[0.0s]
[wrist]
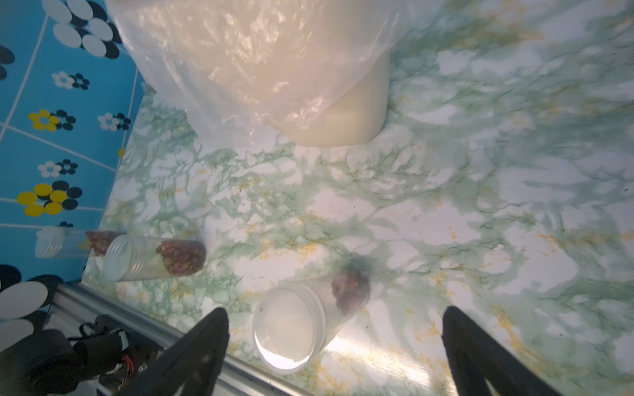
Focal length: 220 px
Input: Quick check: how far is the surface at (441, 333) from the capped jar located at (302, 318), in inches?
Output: 8.2 inches.
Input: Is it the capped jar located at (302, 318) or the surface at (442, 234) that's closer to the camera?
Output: The capped jar located at (302, 318).
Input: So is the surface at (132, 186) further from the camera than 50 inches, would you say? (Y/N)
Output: N.
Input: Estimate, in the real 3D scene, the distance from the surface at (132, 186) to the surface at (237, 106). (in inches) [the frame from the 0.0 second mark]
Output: 21.9 inches.
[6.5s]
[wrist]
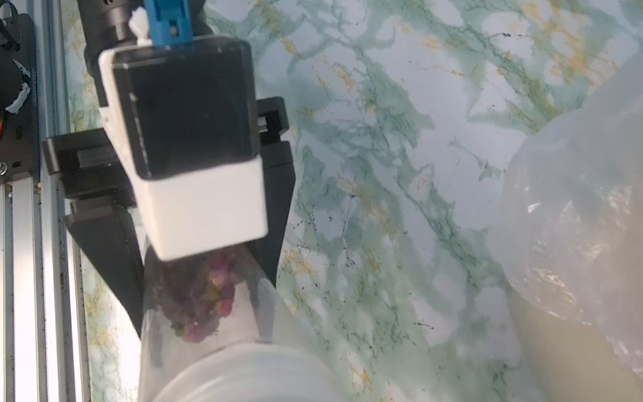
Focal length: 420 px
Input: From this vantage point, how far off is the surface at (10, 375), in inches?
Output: 11.7 inches.
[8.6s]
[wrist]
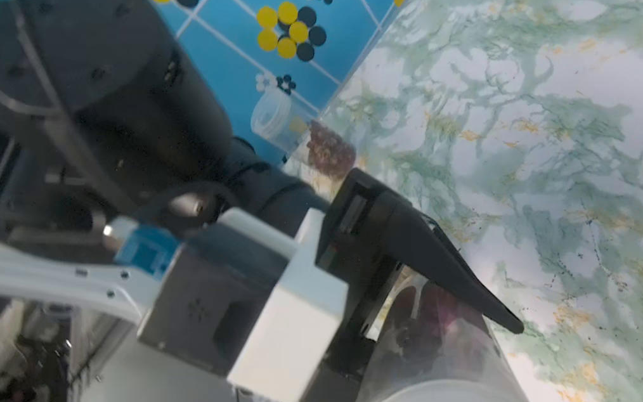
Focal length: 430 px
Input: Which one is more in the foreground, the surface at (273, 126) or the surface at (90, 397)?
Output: The surface at (273, 126).
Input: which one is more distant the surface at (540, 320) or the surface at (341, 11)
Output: The surface at (341, 11).
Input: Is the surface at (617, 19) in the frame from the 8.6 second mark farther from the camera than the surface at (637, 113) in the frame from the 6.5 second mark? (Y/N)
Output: Y.
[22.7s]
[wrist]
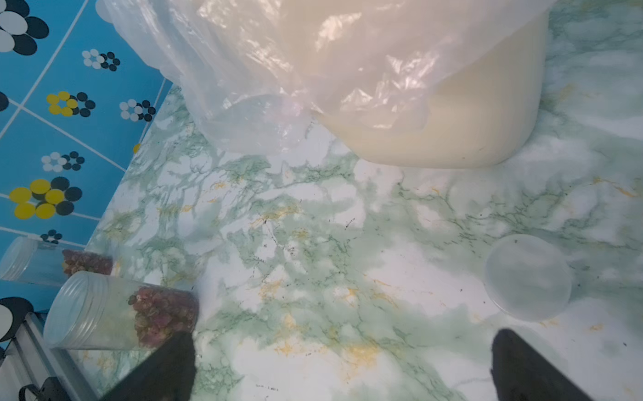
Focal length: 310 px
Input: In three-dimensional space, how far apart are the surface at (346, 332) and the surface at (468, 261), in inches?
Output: 4.7 inches.
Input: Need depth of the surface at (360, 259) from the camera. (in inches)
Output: 11.7 inches.
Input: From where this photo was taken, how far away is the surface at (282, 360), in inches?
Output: 12.0 inches.
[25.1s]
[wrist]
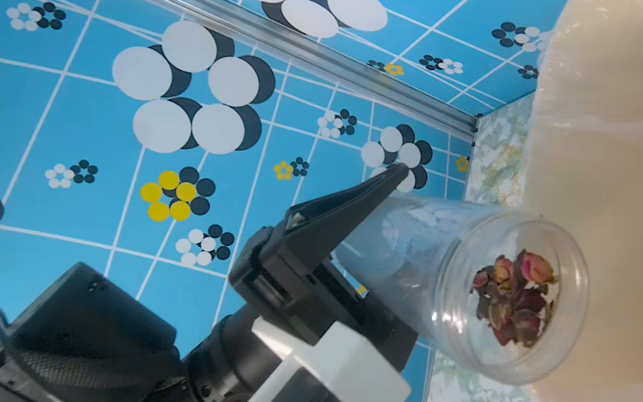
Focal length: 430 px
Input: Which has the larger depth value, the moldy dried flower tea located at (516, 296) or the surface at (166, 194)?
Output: The surface at (166, 194).
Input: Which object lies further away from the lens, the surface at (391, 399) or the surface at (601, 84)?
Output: The surface at (601, 84).
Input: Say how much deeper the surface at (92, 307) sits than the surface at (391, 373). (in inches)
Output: 3.1 inches.
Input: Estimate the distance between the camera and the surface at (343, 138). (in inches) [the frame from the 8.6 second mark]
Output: 23.8 inches.
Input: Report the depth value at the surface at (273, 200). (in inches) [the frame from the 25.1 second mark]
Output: 29.6 inches.
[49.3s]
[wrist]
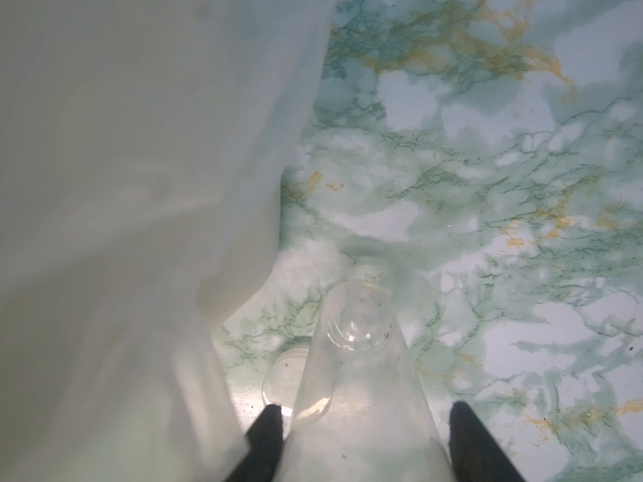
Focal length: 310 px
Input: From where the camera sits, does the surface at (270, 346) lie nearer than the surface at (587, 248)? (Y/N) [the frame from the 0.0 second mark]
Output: Y.
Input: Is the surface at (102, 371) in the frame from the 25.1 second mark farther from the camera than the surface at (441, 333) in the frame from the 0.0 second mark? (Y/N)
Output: N.
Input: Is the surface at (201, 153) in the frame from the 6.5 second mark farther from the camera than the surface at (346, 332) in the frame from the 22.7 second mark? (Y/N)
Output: N.
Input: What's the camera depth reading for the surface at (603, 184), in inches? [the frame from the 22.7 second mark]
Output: 8.5 inches.
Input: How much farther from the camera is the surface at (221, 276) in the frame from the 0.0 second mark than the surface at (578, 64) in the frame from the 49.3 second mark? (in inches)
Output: 7.3 inches.
